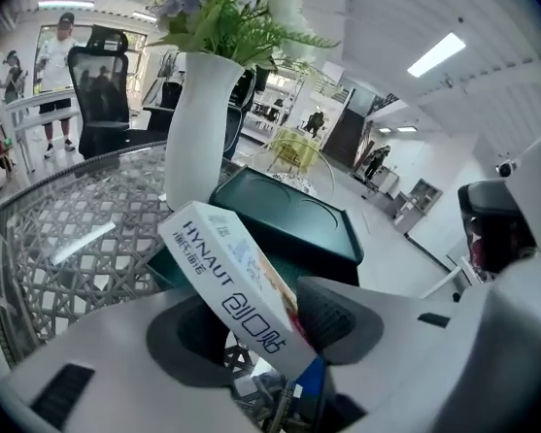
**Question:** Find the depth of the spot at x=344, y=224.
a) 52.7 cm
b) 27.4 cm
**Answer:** b)

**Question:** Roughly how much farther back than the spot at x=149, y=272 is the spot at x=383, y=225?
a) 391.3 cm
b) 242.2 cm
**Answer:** b)

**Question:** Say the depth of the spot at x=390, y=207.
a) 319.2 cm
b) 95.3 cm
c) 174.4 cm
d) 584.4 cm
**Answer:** a)

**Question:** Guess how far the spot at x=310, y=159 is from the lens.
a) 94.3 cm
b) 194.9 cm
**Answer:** b)

